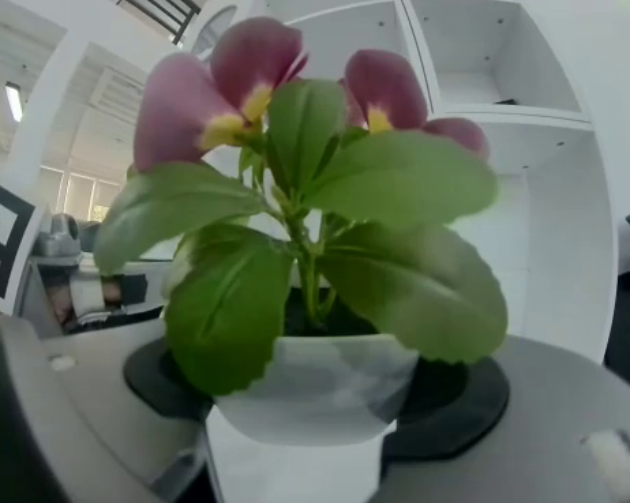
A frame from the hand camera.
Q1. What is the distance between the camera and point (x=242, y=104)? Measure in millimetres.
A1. 66 millimetres

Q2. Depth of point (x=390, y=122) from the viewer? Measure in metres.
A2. 0.071 metres

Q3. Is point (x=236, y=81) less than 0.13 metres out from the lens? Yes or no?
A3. yes

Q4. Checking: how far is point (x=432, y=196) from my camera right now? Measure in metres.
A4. 0.055 metres

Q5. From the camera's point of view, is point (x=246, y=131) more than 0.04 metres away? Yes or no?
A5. yes

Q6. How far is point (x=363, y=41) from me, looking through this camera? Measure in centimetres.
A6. 33.4 centimetres

